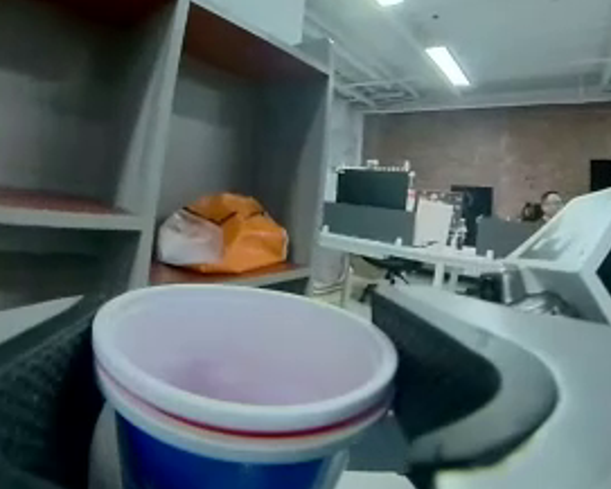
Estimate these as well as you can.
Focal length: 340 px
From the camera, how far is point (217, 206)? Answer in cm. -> Close to 38.0 centimeters.
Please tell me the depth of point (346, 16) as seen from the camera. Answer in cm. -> It's 290.6 centimeters away.
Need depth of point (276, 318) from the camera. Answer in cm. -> Point (276, 318) sits about 13.0 centimeters away.
